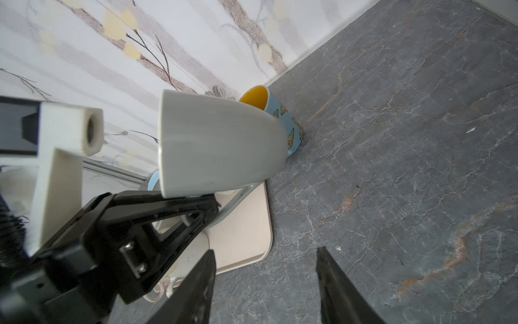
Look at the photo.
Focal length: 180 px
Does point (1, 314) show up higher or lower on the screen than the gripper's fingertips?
lower
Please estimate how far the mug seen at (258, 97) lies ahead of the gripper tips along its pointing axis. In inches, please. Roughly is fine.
11 in
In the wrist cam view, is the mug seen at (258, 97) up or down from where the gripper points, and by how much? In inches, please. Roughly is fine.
1 in up
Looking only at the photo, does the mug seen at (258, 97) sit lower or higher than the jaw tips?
higher
